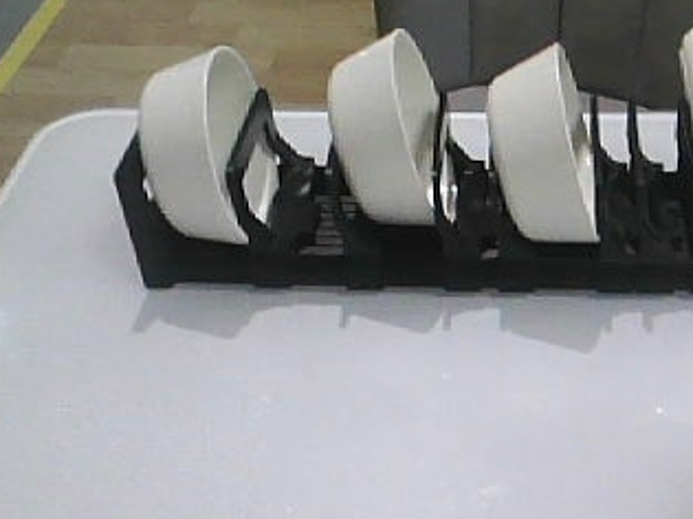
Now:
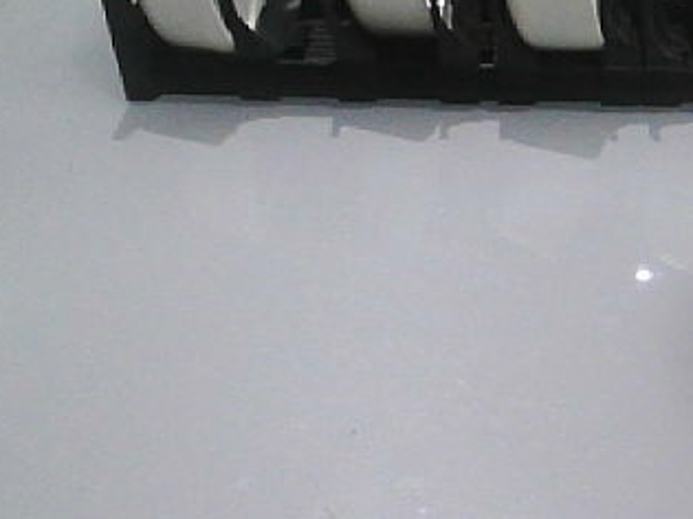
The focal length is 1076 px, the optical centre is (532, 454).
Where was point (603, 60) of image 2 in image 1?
[599, 253]
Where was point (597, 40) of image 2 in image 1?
[593, 235]
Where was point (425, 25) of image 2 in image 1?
[428, 218]
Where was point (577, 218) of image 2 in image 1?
[571, 422]
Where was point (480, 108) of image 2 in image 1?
[482, 295]
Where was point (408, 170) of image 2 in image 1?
[412, 366]
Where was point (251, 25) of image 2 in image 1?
[263, 218]
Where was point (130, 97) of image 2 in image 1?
[148, 285]
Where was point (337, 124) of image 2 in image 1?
[345, 313]
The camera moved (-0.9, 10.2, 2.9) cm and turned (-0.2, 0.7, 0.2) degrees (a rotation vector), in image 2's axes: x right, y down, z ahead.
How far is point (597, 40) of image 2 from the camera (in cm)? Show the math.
In image 1: (593, 235)
Lens distortion: small
Corrected for the turn = (593, 235) rotated by (0.2, -0.7, -0.2) degrees = (579, 231)
Disparity in y = 231 − 40 = 191 px
Pixels from centre = 231 − 454 = -223 px
Depth = (focal length × move down − pixels from centre × move ahead) / disparity = (1076 × 10.2 − (-223) × 2.9) / 191 = (10975.2 − (-646.7)) / 191 = 11621.9 / 191 = 60.8 cm
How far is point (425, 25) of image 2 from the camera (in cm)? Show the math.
In image 1: (428, 218)
Lens distortion: small
Corrected for the turn = (428, 218) rotated by (0.2, -0.7, -0.2) degrees = (414, 214)
Disparity in y = 214 − 25 = 189 px
Pixels from centre = 214 − 454 = -240 px
Depth = (focal length × move down − pixels from centre × move ahead) / disparity = (1076 × 10.2 − (-240) × 2.9) / 189 = (10975.2 − (-696)) / 189 = 11671.2 / 189 = 61.8 cm
